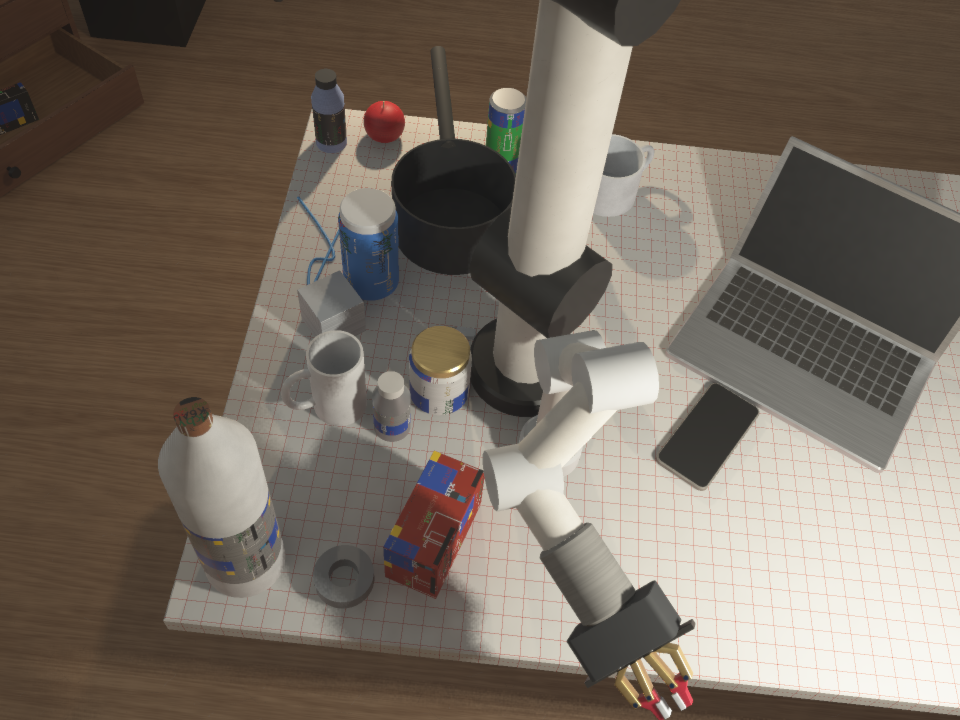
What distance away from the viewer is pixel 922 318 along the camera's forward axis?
1229 mm

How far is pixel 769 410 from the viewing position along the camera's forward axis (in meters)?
1.19

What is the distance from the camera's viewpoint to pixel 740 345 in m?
1.24

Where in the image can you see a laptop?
[831, 304]

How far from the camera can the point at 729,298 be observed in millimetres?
1282

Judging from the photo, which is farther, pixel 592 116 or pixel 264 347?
pixel 264 347

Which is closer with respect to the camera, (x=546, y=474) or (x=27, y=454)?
(x=546, y=474)

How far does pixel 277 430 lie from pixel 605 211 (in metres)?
0.57

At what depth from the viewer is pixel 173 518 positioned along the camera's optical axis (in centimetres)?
177.1

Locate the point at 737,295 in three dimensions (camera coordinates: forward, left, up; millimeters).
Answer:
(1287, -352, 88)

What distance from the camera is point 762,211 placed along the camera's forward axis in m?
1.28

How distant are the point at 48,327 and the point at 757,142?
1784 millimetres

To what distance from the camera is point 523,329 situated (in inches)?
42.10

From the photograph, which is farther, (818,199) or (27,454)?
(27,454)

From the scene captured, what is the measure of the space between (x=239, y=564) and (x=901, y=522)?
0.76 meters

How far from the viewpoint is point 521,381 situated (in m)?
1.15

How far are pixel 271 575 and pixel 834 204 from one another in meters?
0.84

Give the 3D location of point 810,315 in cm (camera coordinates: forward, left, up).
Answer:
(127.3, -44.7, 6.0)
